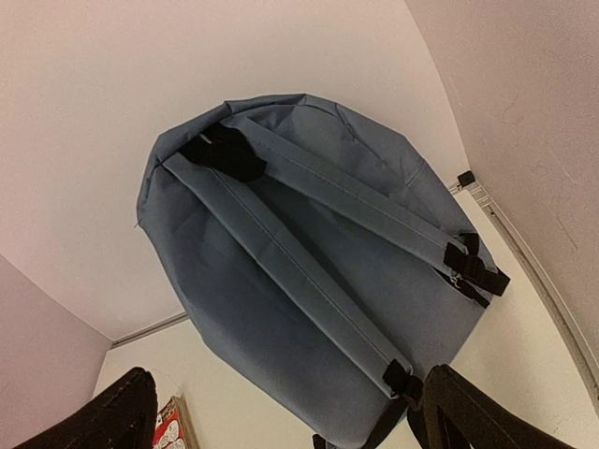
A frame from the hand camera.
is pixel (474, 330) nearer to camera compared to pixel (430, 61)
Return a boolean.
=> True
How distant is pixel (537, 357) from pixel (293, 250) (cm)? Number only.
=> 31.7
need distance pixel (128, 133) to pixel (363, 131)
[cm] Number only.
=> 40.9
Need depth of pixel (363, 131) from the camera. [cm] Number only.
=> 34.0
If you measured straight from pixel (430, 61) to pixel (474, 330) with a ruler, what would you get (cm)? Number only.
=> 40.4
